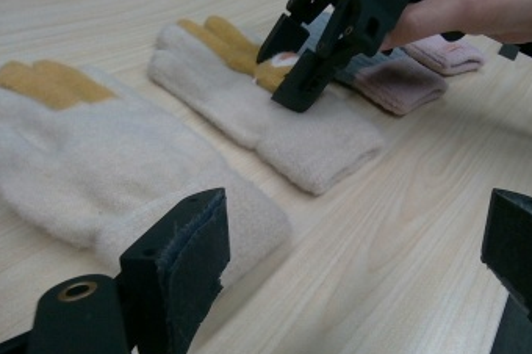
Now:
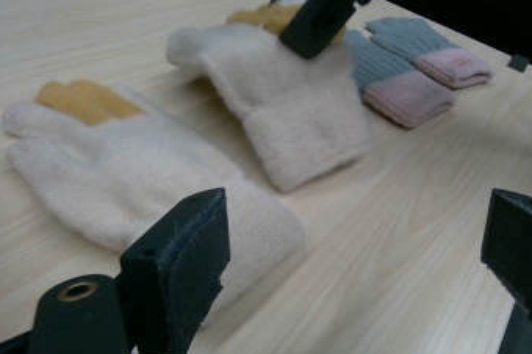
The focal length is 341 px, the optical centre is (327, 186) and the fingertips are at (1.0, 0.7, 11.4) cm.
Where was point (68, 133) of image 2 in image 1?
[29, 119]
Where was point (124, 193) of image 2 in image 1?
[92, 184]
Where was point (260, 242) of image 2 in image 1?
[243, 236]
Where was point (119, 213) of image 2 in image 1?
[87, 206]
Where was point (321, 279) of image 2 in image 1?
[308, 275]
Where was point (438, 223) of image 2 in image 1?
[430, 214]
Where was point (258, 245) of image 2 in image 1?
[241, 239]
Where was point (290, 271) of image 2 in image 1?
[275, 267]
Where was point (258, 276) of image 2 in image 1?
[241, 273]
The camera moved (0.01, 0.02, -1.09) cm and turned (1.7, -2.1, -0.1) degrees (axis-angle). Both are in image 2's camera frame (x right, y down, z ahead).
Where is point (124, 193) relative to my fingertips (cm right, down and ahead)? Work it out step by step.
Match in image 1: (92, 184)
Lens distortion: small
Without the rotation = (92, 184) rotated by (-1.7, 2.1, 0.1) degrees = (110, 194)
Shift in x = 110 - 124 = -14 px
Pixels from centre = 110 - 327 = -217 px
Depth = (focal length * move right - pixels from centre * move ahead) / shift = (341 * 0.01 - (-217) * (-1.09)) / (-14) = (3.41 - 236.53) / (-14) = -233.12 / (-14) = 16.7 cm
Right of the camera = (x - centre x) * depth / focal length = (124 - 327) * 16.7 / 341 = -9.9 cm
Down from the camera = (y - centre y) * depth / focal length = (193 - 186) * 16.7 / 341 = 0.3 cm
From the fingertips = (right, down, depth) - fingertips = (-9.9, 0.3, 16.7) - (1.0, 0.7, 11.4) = (-10.9, -0.4, 5.3) cm
Is that point where the fingertips would close? no
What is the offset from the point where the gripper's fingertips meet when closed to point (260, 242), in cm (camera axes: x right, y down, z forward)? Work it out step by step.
Match in image 1: (243, 236)
Lens distortion: small
Without the rotation = (243, 236) rotated by (-1.7, 2.1, 0.1) degrees = (256, 246)
Shift in x = 256 - 260 = -4 px, too small to triangulate
Estimated depth ≈ 17.0 cm
Right of the camera = (x - centre x) * depth / focal length = (260 - 327) * 17.0 / 341 = -3.3 cm
Down from the camera = (y - centre y) * depth / focal length = (242 - 186) * 17.0 / 341 = 2.8 cm
From the fingertips = (right, down, depth) - fingertips = (-3.3, 2.8, 17.0) - (1.0, 0.7, 11.4) = (-4.3, 2.1, 5.6) cm
Is that point where the fingertips would close? no
